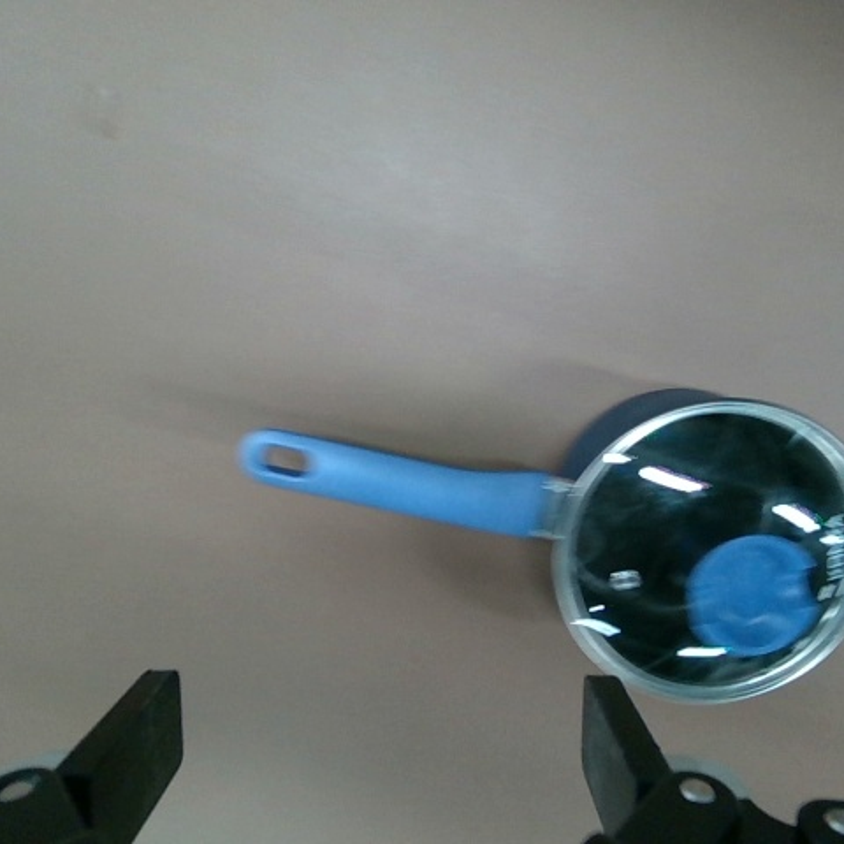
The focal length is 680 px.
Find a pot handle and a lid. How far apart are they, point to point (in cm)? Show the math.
Pot handle: pixel (498, 502), depth ≈ 36.5 cm
Lid: pixel (725, 584), depth ≈ 31.9 cm
Offset in the image plane ≈ 10.8 cm
Depth offset = 36.5 - 31.9 = 4.6 cm
Straight-line distance = √(offset in the image plane² + depth offset²) = √(10.8² + 4.6²) = 11.7 cm
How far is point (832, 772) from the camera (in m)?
0.482
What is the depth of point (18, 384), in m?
0.444
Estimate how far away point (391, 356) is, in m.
0.436
